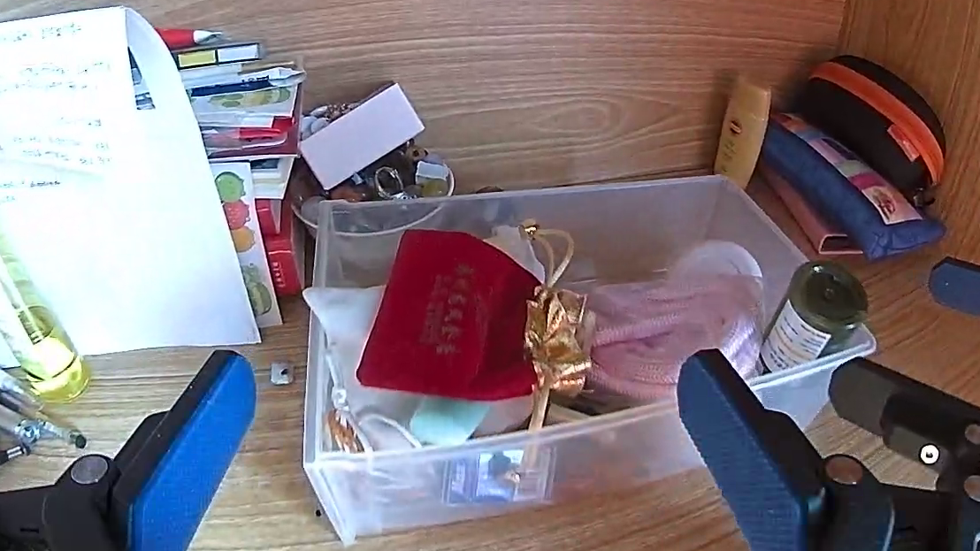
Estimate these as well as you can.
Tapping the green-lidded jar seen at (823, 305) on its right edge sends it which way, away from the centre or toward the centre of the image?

Toward the centre.

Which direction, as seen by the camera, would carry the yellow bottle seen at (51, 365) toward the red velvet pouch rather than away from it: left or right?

Right.

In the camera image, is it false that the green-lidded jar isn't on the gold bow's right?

Yes.

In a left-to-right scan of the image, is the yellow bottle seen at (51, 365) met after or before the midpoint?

Before.

